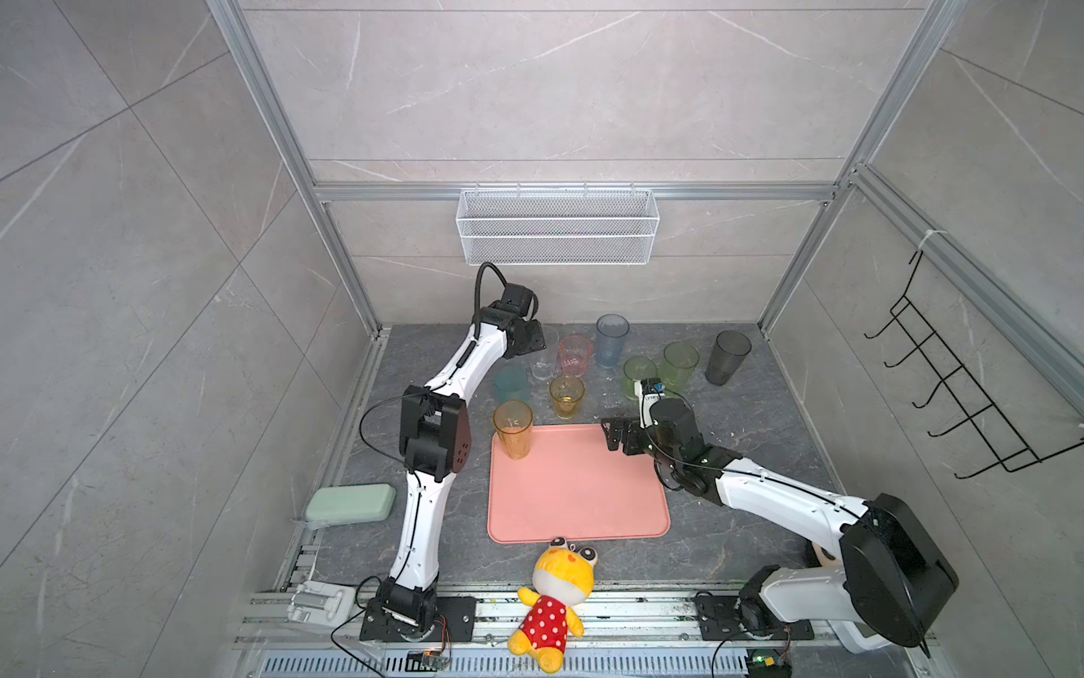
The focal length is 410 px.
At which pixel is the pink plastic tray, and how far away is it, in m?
(568, 478), 0.927 m
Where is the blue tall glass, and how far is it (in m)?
(611, 333), 1.034 m
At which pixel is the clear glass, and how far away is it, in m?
(542, 371), 1.094 m
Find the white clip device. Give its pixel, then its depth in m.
(322, 603), 0.749 m
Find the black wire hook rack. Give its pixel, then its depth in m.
(1012, 453), 0.595 m
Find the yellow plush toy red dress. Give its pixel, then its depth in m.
(563, 575), 0.727 m
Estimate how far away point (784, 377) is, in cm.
117.6
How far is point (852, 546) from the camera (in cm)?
42.7
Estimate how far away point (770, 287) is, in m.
1.174
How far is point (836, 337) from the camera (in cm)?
98.7
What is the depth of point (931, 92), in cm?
74.9
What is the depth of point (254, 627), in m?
0.746
